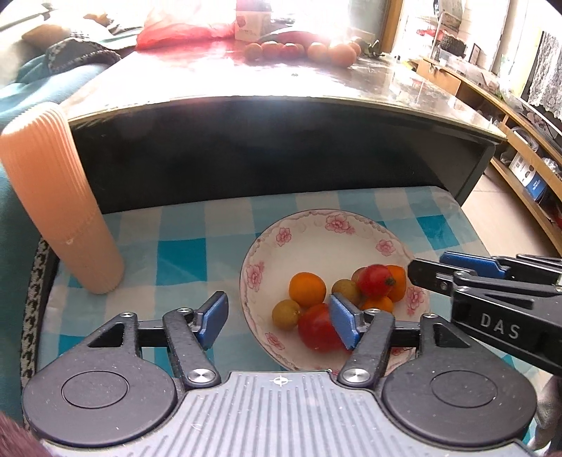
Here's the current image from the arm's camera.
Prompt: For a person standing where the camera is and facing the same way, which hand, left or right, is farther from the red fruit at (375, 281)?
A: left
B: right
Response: A

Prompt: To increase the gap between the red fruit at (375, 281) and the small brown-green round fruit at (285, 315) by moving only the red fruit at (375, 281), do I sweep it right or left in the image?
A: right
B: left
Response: A

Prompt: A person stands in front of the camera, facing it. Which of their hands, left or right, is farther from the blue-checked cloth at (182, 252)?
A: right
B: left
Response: B

